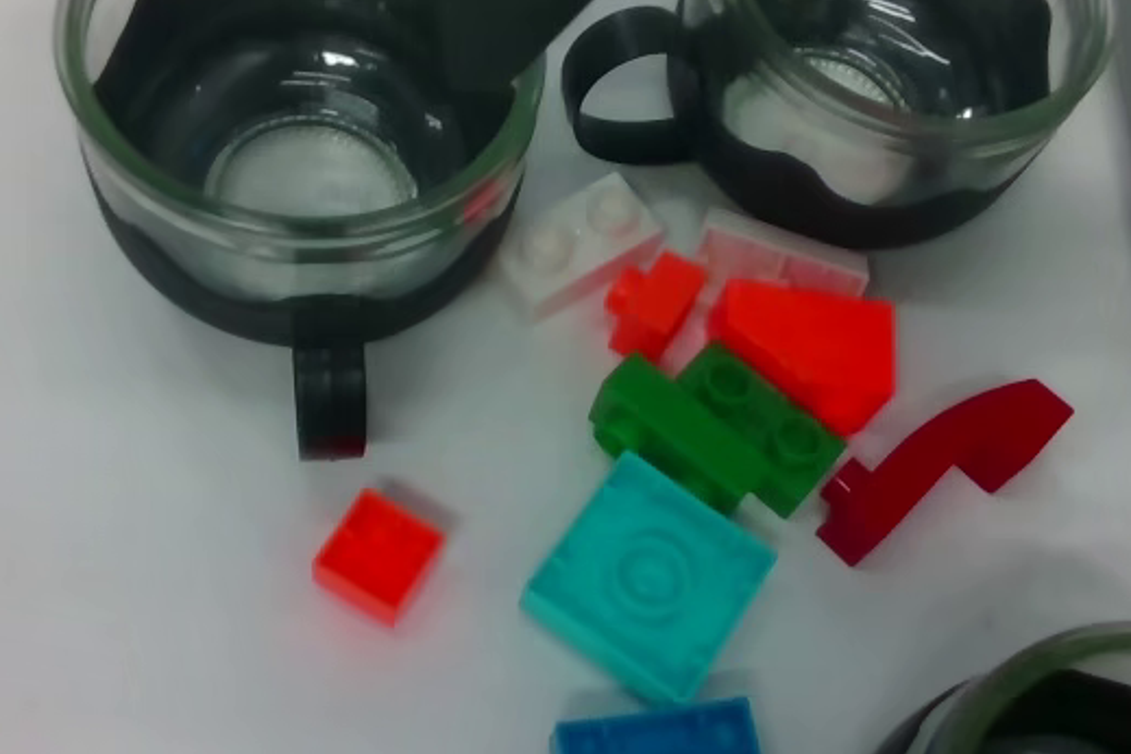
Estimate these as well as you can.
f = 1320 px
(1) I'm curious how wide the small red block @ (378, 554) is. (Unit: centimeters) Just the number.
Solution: 1.6
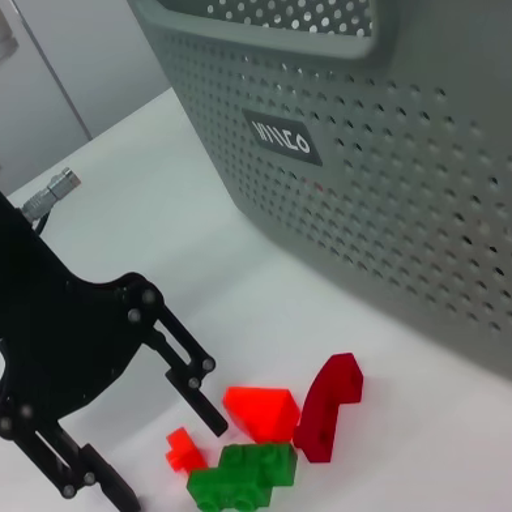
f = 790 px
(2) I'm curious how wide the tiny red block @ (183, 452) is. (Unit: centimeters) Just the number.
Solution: 1.4
